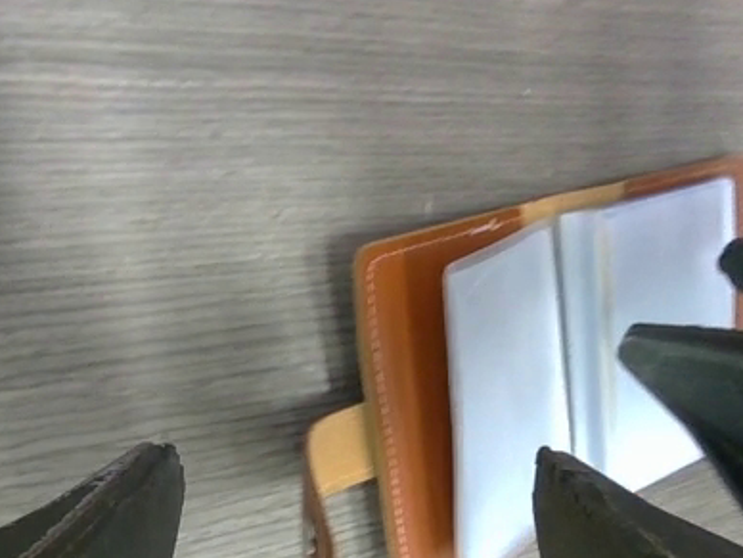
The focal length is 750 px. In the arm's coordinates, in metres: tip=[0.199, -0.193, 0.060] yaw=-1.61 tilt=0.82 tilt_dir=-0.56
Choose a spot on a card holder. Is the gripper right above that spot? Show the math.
Card holder: at (391, 438)
Spot straight below the gripper: (265, 413)
Error right in the image ≈ 0.031 m
Error up in the image ≈ -0.008 m
Image right, in the arm's axes = (cos(yaw), sin(yaw)) = (cos(-1.61), sin(-1.61)) = (-0.039, -0.999)
Image up, in the arm's axes = (-sin(yaw), cos(yaw)) = (0.999, -0.039)
Move = error right · image right + error up · image up = 0.031 · (-0.039, -0.999) + (-0.008) · (0.999, -0.039) = (-0.009, -0.031) m
Goal = tip + move = (0.199, -0.193) + (-0.009, -0.031) = (0.190, -0.224) m
Distance to move = √((-0.009)² + (-0.031)²) = 0.032 m
Lined up (within 0.02 m)? 0.032 ≥ 0.02, so no
